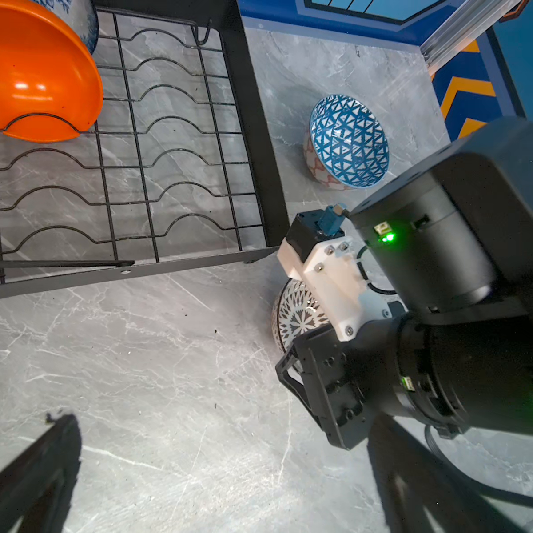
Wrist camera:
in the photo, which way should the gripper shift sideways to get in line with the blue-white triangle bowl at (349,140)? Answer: Right.
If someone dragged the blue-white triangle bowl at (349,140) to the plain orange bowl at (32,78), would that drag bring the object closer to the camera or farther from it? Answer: Closer.
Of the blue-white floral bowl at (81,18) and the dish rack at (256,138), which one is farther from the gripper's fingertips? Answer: The blue-white floral bowl.
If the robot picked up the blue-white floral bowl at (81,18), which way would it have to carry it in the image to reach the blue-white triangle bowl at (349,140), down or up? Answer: Down.
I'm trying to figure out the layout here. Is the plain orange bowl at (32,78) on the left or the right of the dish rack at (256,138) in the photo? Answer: Left.
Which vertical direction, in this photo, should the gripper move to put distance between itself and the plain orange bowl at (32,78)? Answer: Down.
